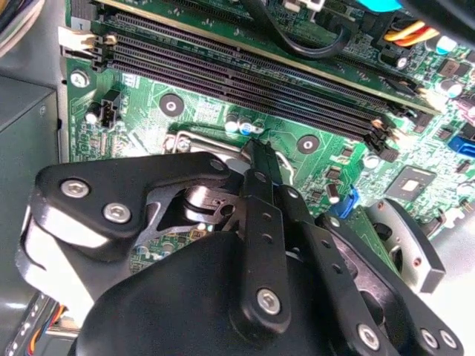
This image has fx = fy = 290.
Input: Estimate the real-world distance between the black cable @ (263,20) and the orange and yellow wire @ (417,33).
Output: approximately 4.9 cm
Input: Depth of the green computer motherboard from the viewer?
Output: approximately 14.5 cm
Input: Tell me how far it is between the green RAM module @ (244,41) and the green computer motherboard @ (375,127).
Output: approximately 8.5 cm
